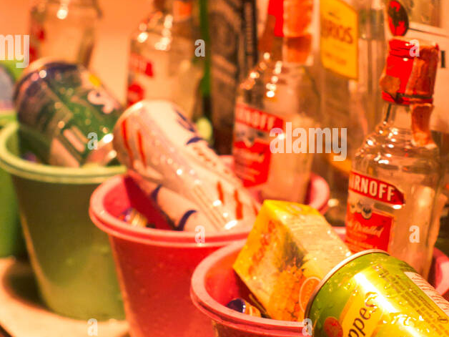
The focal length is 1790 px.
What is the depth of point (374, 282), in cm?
94.6
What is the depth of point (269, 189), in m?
1.217
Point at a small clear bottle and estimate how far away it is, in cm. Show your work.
Pixel: (400, 164)
Endpoints: (390, 254), (412, 41)
Span in pixels = √((412 - 390)² + (254 - 41)²) = 214 px
Actual span ≈ 12.9 cm
Depth = focal length × actual span / span in pixels = 1790 × 12.9 / 214 = 107.9 cm
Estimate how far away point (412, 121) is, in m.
1.074
